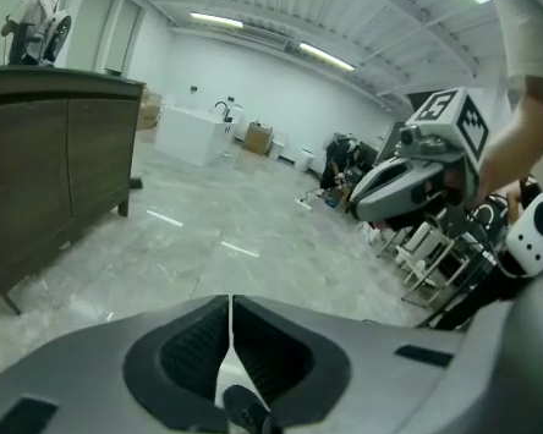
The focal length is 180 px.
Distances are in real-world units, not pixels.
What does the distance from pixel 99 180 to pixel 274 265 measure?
1.091 metres

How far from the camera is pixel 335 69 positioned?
389.0 cm

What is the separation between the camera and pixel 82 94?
30.5 cm

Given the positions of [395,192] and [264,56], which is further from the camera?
[264,56]

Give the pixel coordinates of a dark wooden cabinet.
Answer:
(29,164)

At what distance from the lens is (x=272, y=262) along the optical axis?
1.221 meters

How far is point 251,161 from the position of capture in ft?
11.031

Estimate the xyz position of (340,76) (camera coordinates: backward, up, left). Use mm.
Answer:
(-3976, 3481, -1927)

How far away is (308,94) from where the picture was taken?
14.387 feet

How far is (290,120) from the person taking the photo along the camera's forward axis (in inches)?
184.29

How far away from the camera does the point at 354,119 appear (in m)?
4.706

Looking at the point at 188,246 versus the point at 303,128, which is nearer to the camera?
the point at 188,246

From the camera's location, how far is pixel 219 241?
1.147 meters

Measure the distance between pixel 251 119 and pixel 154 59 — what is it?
3.111 m

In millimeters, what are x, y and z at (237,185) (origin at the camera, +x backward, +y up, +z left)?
(-2096, 371, 384)

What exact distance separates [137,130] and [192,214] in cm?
237.1

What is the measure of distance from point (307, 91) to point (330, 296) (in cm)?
498.2
